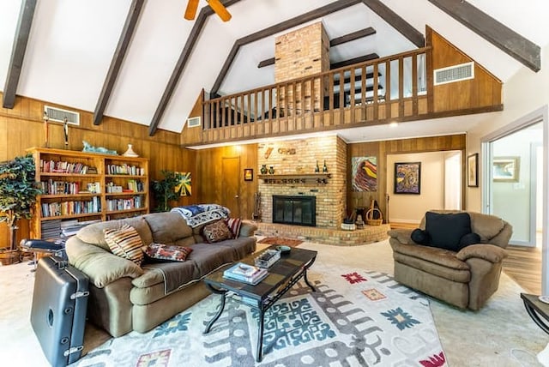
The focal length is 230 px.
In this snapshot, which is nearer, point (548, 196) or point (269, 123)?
point (548, 196)

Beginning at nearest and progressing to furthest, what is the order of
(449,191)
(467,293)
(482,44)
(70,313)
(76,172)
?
(70,313) < (467,293) < (482,44) < (76,172) < (449,191)

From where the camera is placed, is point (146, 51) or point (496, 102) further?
point (146, 51)

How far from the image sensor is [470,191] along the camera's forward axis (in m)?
4.54

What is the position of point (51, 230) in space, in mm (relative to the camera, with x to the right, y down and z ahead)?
(-3837, 806, 4027)

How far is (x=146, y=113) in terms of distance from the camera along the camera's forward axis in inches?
225

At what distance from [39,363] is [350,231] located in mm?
4613

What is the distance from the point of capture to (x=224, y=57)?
5.95 meters

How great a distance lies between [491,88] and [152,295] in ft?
16.3

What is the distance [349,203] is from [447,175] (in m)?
3.03

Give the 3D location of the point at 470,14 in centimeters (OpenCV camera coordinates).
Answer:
(228, -197, 272)

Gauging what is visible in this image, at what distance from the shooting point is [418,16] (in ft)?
12.2

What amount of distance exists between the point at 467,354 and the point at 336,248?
9.45 feet

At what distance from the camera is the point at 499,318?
7.25 ft

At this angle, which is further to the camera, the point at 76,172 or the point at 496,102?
the point at 76,172

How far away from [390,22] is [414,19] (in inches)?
15.4

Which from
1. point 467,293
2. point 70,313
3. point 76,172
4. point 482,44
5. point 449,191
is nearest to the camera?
point 70,313

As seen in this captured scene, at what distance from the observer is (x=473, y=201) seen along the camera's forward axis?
14.4 ft

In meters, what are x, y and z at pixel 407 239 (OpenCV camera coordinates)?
(1.67, 0.71, 2.94)

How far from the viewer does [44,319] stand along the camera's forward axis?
1826 millimetres

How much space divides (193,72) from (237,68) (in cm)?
131

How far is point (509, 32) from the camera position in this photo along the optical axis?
8.40 feet

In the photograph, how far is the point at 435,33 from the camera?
3.70m
